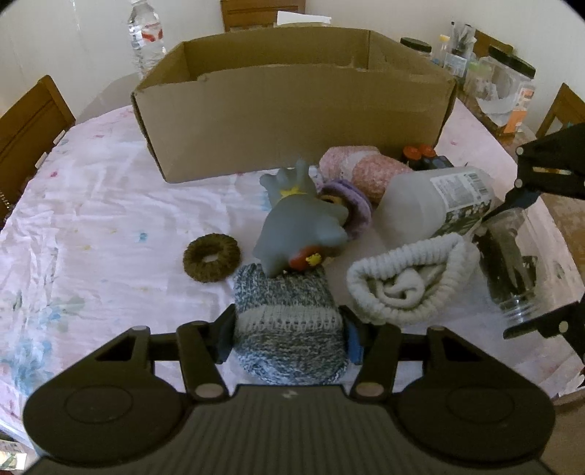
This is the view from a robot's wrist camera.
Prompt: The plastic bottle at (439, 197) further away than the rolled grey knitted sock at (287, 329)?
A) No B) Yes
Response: B

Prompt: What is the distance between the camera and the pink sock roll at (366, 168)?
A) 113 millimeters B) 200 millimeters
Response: B

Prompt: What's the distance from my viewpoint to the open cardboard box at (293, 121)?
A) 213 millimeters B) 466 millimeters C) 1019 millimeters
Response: A

